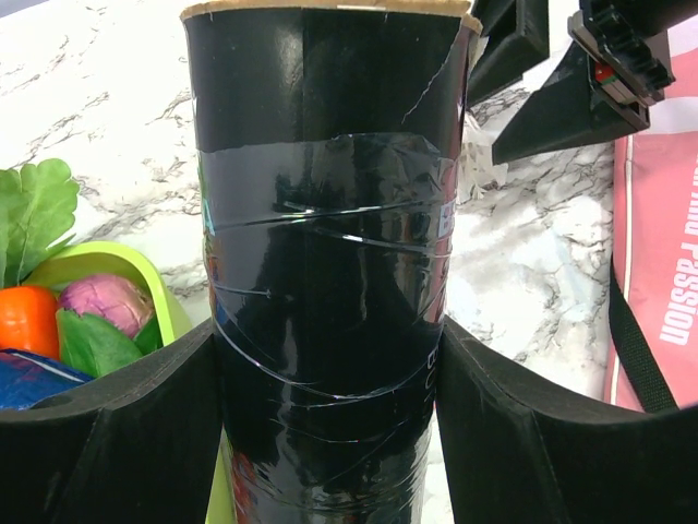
Question: Is point <522, 43> nearer the camera than point <61, 301> is? Return JSON.
Answer: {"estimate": true}

Question: distance point <123, 124> and point <61, 301>
[inches] Roughly is fine. Return JSON.
Answer: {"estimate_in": 9}

Question: how far away is point <449, 441> from the camera in this shot
[inches] Roughly is fine. Return JSON.
Answer: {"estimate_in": 4}

